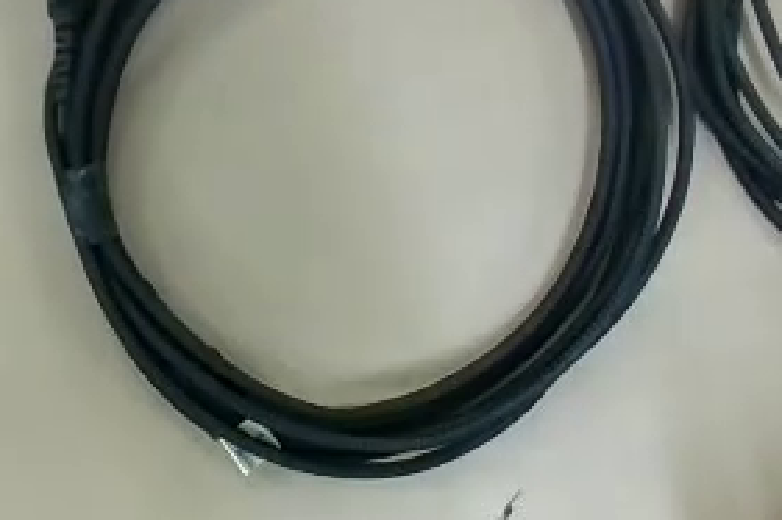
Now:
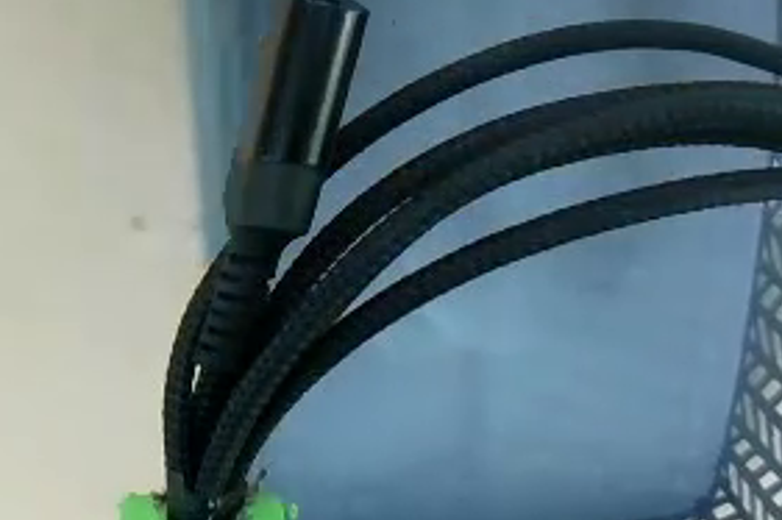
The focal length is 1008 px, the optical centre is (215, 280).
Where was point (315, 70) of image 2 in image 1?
moved
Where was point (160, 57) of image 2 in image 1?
out of view
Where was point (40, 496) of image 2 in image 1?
out of view
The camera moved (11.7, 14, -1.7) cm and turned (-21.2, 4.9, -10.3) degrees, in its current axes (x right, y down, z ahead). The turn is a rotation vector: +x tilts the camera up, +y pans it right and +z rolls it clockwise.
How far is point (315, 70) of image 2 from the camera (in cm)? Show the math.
Match in image 1: it moved, so can't triangulate
Depth ≈ 11.8 cm
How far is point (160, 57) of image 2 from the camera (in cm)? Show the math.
Match in image 1: out of view, so can't triangulate
Depth ≈ 34.0 cm
